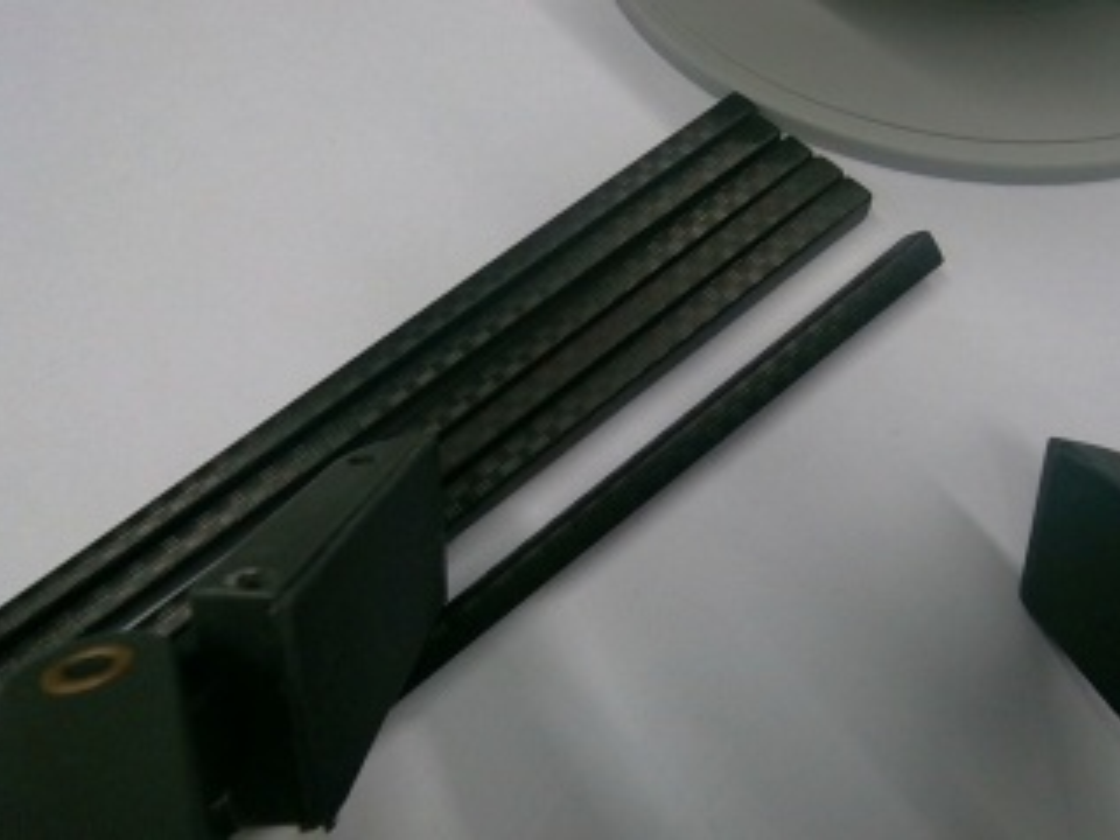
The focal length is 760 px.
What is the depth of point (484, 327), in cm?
11.7
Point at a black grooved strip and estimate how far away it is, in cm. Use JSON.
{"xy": [691, 439], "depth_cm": 11.0}
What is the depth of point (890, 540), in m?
0.105
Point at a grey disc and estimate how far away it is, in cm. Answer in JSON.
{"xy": [964, 89], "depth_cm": 13.8}
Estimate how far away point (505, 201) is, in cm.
13.2
